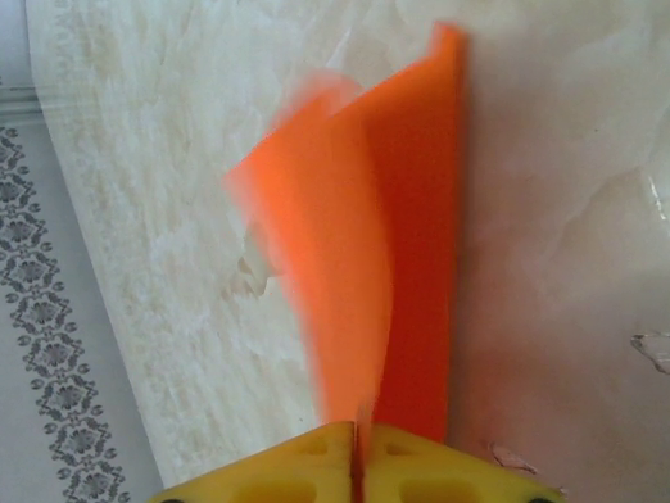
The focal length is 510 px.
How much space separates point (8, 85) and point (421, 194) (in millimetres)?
796

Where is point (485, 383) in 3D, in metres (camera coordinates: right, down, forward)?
(0.036, 0.031, 0.118)

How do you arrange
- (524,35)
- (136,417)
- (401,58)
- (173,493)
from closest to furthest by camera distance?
(173,493)
(524,35)
(401,58)
(136,417)

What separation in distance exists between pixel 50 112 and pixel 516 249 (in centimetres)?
68.1

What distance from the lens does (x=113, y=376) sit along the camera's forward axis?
2.272 ft

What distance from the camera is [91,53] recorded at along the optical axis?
372 mm

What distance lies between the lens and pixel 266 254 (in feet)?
0.671

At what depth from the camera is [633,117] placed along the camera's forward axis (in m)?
0.077

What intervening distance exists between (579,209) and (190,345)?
0.298 meters

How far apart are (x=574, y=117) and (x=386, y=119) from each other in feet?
0.122

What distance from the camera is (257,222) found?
0.670 ft

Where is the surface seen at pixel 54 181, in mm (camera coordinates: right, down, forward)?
(-402, -100, 736)

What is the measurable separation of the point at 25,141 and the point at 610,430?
2.734 feet

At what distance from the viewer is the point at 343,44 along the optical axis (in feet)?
0.434

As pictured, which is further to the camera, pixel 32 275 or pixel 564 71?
pixel 32 275

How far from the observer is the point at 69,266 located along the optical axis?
0.712 meters

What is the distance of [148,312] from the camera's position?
43.3cm

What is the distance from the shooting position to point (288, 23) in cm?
15.1

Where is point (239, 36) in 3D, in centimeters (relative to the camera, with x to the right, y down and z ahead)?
(-3.4, -7.6, 17.9)

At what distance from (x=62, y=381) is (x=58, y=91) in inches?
14.48

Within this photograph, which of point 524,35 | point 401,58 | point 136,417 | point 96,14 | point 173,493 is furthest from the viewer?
point 136,417

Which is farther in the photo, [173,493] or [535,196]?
[535,196]

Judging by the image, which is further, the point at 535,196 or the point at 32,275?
the point at 32,275
